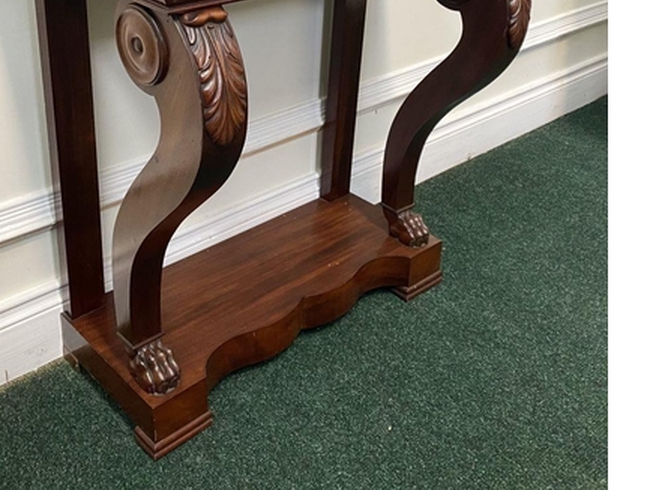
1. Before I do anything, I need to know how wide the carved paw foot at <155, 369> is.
Around 0.06 m.
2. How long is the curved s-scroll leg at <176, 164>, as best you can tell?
Around 0.50 m.
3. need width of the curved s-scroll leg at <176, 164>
Around 0.11 m.
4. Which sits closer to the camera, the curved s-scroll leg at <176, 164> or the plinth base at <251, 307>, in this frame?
The curved s-scroll leg.
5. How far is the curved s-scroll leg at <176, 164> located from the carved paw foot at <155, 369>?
Around 0.35 m.
